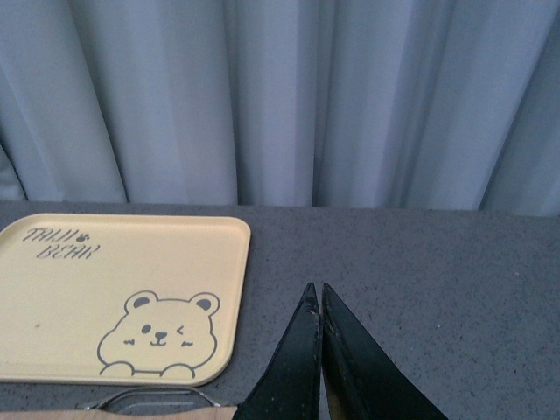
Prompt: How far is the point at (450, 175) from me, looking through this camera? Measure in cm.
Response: 49.5 cm.

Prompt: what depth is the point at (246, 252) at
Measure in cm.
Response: 40.1 cm.

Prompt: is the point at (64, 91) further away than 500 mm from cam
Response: No.

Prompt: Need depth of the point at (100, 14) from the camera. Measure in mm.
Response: 375 mm.

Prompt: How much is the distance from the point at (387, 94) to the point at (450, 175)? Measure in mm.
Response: 159 mm.

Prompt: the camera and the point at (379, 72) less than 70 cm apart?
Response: Yes.

